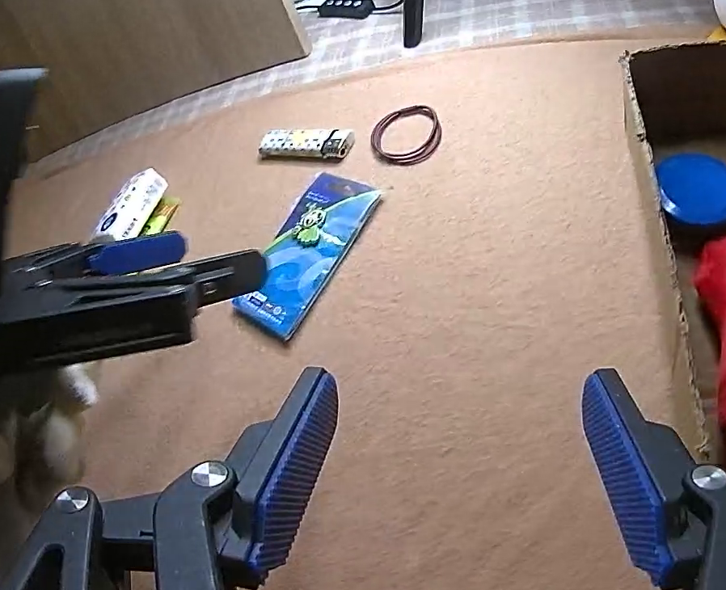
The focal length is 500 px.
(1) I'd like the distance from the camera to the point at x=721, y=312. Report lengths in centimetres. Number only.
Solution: 16.8
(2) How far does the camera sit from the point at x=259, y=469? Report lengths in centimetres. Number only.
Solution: 8.2
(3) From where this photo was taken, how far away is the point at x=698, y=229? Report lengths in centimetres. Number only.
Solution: 19.8
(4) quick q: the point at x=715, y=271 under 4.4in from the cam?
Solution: No.
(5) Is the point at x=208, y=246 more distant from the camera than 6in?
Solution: Yes.
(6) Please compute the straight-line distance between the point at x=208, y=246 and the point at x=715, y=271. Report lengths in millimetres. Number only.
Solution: 334
